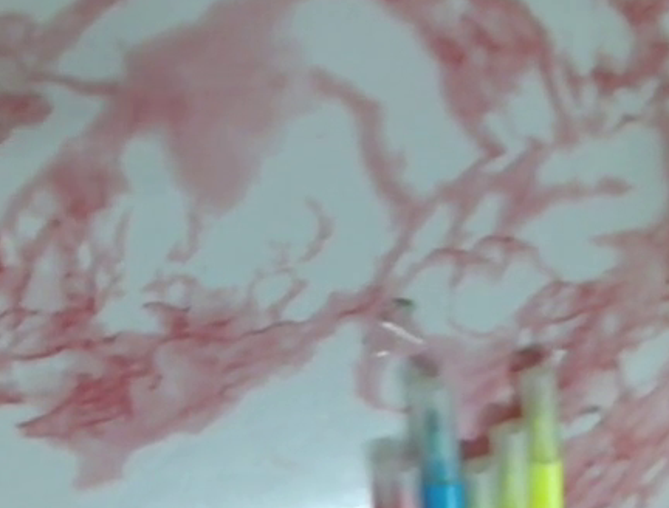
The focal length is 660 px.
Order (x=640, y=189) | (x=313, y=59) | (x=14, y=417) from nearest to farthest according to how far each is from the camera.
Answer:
1. (x=14, y=417)
2. (x=313, y=59)
3. (x=640, y=189)

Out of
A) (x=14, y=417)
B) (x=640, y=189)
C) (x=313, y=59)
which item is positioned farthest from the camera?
(x=640, y=189)

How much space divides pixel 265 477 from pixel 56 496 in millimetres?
69

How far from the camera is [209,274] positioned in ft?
0.645

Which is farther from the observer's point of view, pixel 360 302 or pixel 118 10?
pixel 360 302

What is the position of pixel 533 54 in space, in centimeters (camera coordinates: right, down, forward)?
(7.6, -7.4, 23.0)

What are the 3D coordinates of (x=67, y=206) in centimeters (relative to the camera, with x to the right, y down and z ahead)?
(-7.7, -1.4, 18.0)

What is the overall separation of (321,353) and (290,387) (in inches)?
0.58

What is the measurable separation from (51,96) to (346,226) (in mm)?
100

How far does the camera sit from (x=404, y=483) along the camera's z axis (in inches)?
8.75

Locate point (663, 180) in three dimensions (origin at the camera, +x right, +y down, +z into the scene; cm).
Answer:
(14.6, -3.3, 25.9)

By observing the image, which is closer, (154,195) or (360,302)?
(154,195)

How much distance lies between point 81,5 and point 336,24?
0.081 meters

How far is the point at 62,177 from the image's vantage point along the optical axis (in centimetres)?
17.9

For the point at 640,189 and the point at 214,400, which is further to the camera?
the point at 640,189

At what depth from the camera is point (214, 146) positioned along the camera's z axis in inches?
7.63

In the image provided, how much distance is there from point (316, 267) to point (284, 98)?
0.054 meters

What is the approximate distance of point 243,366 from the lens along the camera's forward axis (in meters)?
0.203

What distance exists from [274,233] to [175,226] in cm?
3.1

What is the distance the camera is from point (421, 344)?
22.3 cm

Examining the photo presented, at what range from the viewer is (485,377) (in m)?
0.234

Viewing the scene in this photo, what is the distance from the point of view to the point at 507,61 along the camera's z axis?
8.90 inches

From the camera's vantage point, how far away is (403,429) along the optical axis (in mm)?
224
